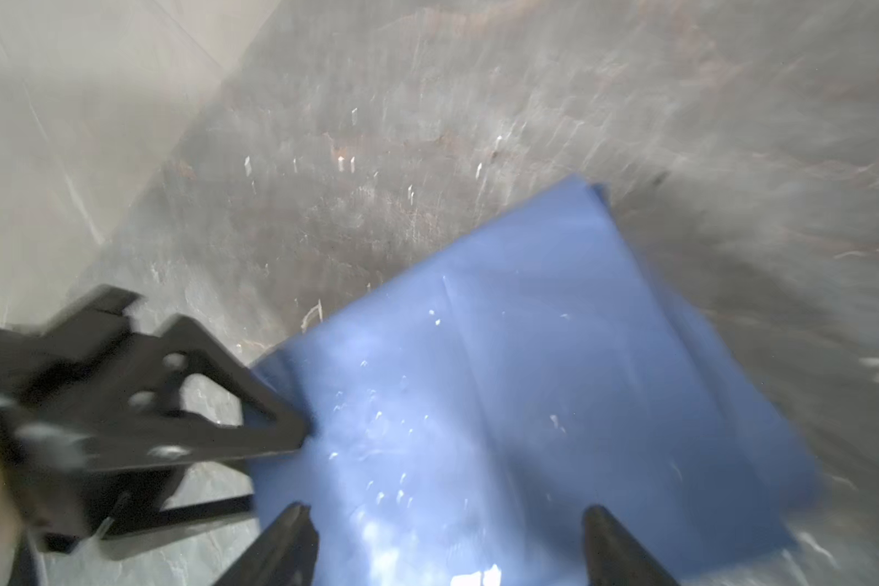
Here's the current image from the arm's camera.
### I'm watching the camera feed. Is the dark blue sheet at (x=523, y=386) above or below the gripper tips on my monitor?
Above.

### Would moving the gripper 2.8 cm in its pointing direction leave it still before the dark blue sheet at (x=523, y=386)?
Yes.

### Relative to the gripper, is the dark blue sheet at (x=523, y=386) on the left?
No.

